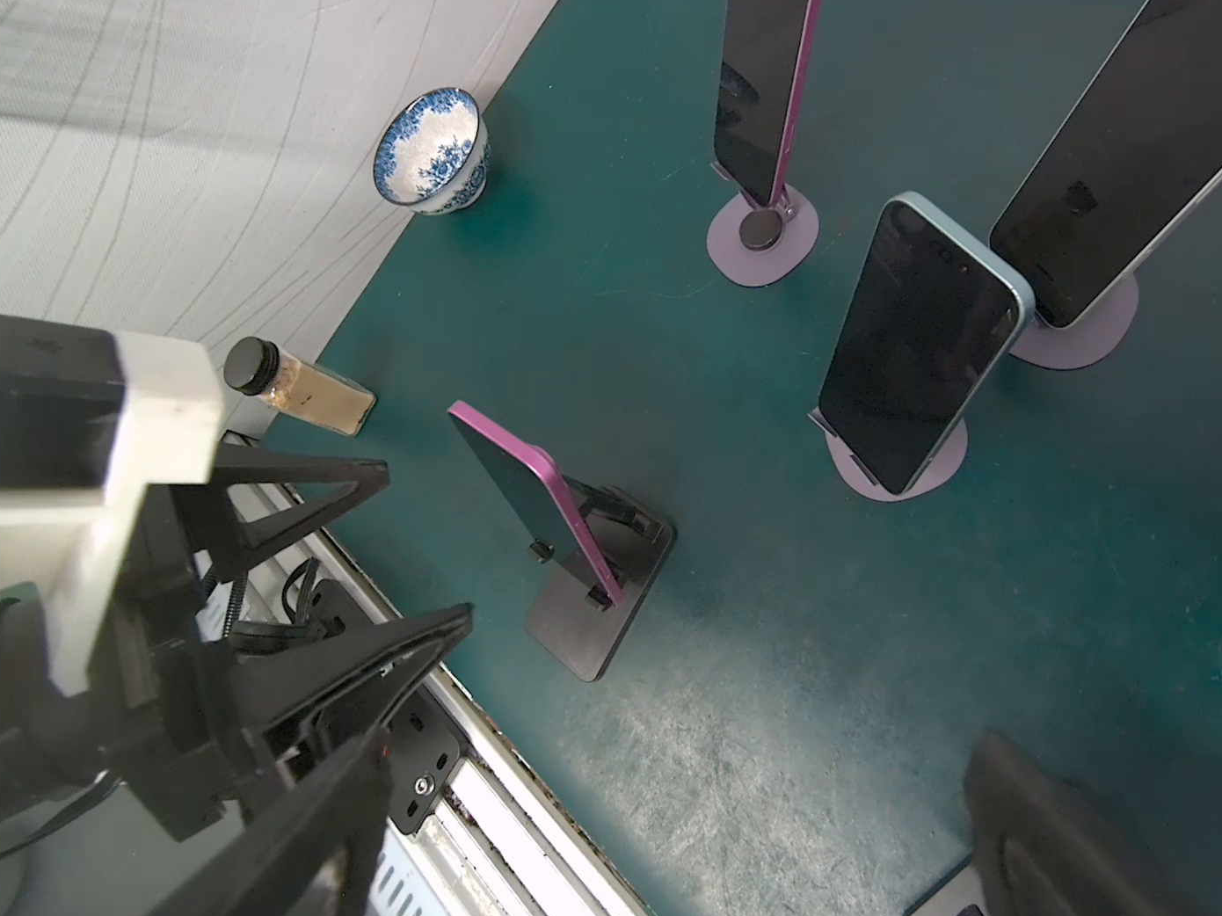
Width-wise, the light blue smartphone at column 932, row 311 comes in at 2.7 inches.
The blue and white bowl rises 2.4 inches from the table.
